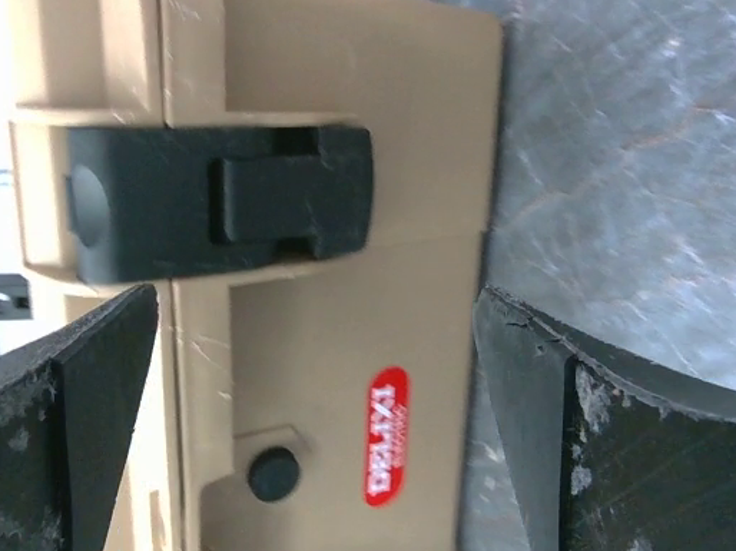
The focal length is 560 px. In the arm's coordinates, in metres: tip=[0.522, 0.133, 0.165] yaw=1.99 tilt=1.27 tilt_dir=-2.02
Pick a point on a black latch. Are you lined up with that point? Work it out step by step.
Black latch: at (169, 203)
Spot straight below the gripper: (661, 263)
Gap right in the image: about -0.049 m
Gap up in the image: about 0.024 m
Image right, in the arm's axes = (cos(yaw), sin(yaw)) = (cos(1.99), sin(1.99)) = (-0.407, 0.913)
Image up, in the arm's axes = (-sin(yaw), cos(yaw)) = (-0.913, -0.407)
Move = gap right * image right + gap up * image up = -0.049 * (-0.407, 0.913) + 0.024 * (-0.913, -0.407) = (-0.002, -0.055) m
Goal = tip + move = (0.522, 0.133) + (-0.002, -0.055) = (0.520, 0.078) m
Length of the move = sqrt((-0.002)^2 + (-0.055)^2) = 0.055 m
Lined up (within 0.02 m)? 0.055 >= 0.02, so no
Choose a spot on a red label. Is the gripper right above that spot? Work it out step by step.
Red label: at (388, 392)
Spot straight below the gripper: (661, 263)
Gap right in the image: about -0.099 m
Gap up in the image: about -0.072 m
Image right, in the arm's axes = (cos(yaw), sin(yaw)) = (cos(1.99), sin(1.99)) = (-0.407, 0.913)
Image up, in the arm's axes = (-sin(yaw), cos(yaw)) = (-0.913, -0.407)
Move = gap right * image right + gap up * image up = -0.099 * (-0.407, 0.913) + (-0.072) * (-0.913, -0.407) = (0.106, -0.061) m
Goal = tip + move = (0.522, 0.133) + (0.106, -0.061) = (0.628, 0.072) m
Length of the move = sqrt(0.106^2 + (-0.061)^2) = 0.122 m
Lined up (within 0.02 m)? 0.122 >= 0.02, so no
